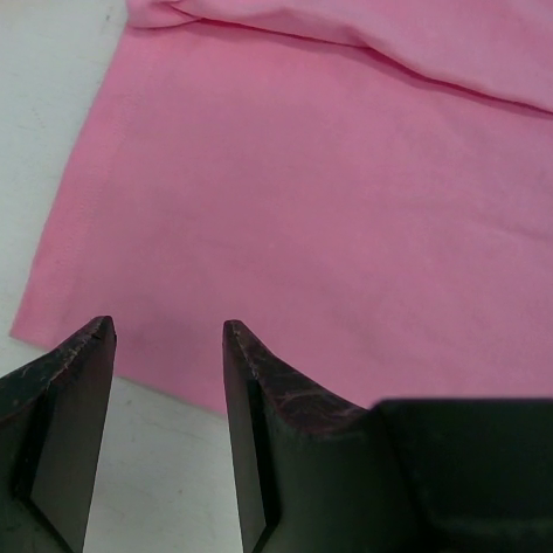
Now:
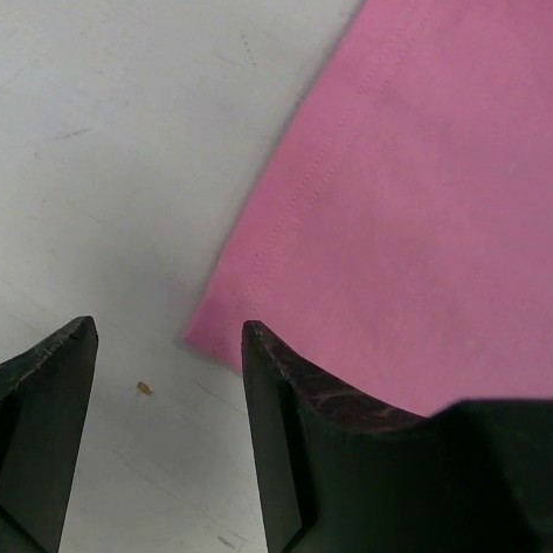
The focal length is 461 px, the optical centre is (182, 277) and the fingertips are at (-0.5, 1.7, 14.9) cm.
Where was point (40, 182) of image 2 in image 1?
out of view
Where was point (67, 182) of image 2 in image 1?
out of view
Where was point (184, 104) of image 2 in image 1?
out of view
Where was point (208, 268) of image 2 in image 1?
[25, 279]
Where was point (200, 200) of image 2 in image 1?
[16, 230]
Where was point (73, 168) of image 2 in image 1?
out of view
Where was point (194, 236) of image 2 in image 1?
[14, 257]
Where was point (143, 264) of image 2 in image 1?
out of view
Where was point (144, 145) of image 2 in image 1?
out of view
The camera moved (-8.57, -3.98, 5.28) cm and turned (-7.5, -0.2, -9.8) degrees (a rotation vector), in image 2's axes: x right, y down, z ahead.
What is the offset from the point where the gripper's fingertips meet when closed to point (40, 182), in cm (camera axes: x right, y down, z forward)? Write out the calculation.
Same point in image 1: out of view, so can't triangulate
Depth by eye ≈ 19.0 cm
Right of the camera = (x − centre x) × depth ÷ focal length = (40 − 182) × 19.0 ÷ 461 = -5.9 cm
Down from the camera = (y − centre y) × depth ÷ focal length = (182 − 277) × 19.0 ÷ 461 = -3.9 cm
Offset = (right, down, depth) − fingertips = (-5.9, -3.9, 19.0) − (-0.5, 1.7, 14.9) = (-5.4, -5.6, 4.1) cm
If I closed now, would that point be between the fingertips? no
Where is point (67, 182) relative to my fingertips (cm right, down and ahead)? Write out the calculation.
Same point in image 1: out of view, so can't triangulate
Depth by eye ≈ 18.9 cm
Right of the camera = (x − centre x) × depth ÷ focal length = (67 − 182) × 18.9 ÷ 461 = -4.7 cm
Down from the camera = (y − centre y) × depth ÷ focal length = (182 − 277) × 18.9 ÷ 461 = -3.9 cm
Offset = (right, down, depth) − fingertips = (-4.7, -3.9, 18.9) − (-0.5, 1.7, 14.9) = (-4.2, -5.6, 4.0) cm
If I closed now, would that point be between the fingertips? no
